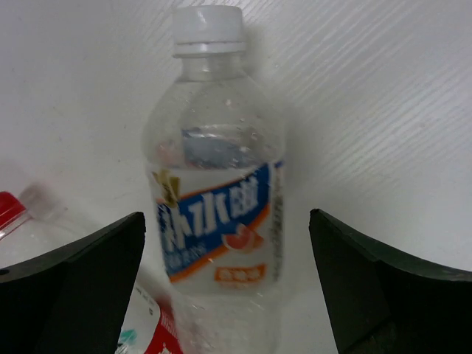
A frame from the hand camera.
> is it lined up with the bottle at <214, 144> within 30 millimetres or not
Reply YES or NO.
NO
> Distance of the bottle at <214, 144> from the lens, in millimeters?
120 millimetres
